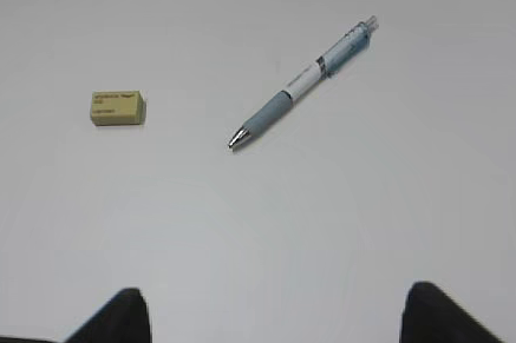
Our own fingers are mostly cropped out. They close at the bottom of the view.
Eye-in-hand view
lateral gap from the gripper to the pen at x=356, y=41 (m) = right by 0.060
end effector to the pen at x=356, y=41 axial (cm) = 31.5
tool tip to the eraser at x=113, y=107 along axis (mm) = 283
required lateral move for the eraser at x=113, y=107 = left
